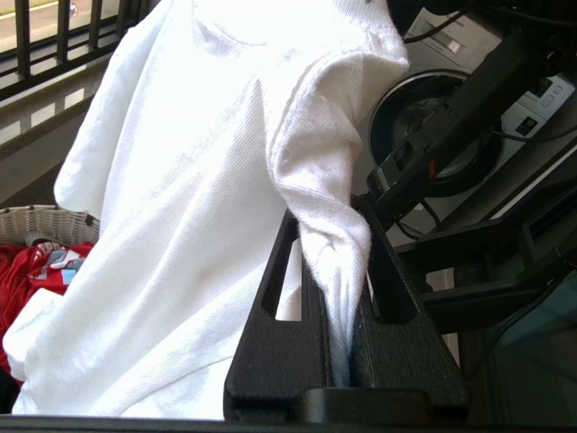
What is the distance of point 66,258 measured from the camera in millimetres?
702

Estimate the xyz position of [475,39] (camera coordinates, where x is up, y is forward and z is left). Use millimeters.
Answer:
(511, 1127, -542)

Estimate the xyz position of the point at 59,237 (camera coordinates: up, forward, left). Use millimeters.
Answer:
(-41, 776, 453)

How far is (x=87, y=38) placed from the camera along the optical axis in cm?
115.7

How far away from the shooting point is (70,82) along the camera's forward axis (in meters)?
1.097

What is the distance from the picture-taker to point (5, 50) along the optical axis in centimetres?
95.9

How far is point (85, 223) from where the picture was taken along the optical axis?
76.4 centimetres

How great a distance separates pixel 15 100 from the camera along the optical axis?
95.3 cm

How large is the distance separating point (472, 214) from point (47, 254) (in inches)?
58.70

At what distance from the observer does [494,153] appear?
1.277 meters

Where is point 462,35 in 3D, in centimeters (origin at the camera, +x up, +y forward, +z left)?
(53.5, 115.3, -51.5)

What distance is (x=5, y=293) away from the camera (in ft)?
2.038

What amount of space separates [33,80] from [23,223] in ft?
1.493

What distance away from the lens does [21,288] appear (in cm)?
64.0
